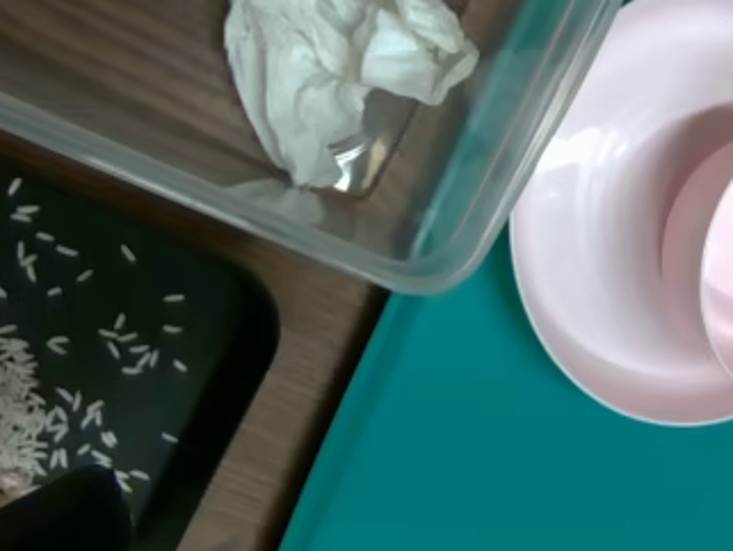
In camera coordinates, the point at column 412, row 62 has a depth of 24.4cm.
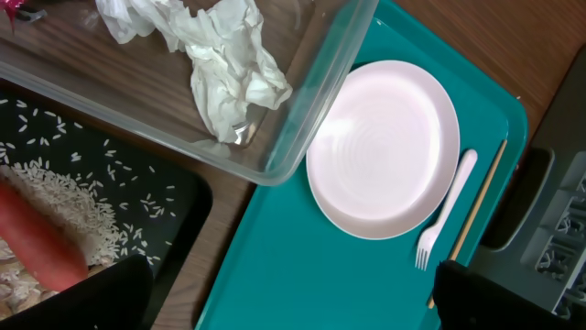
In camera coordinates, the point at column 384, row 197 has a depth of 33.6cm.
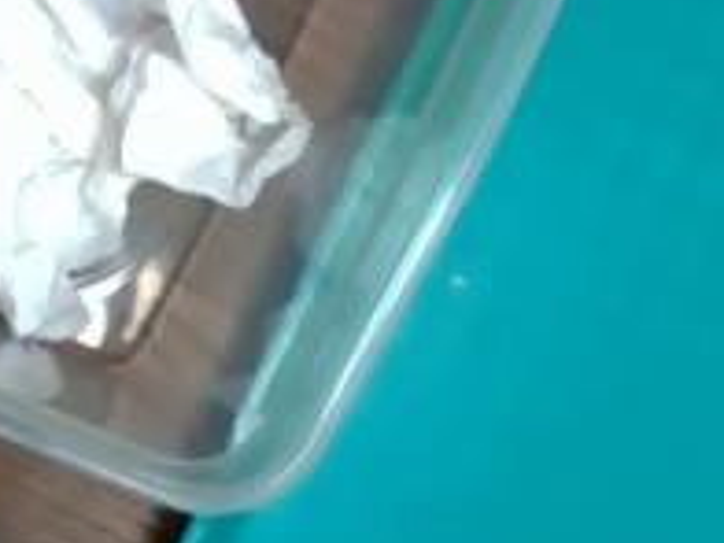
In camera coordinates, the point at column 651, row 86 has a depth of 32.9cm.
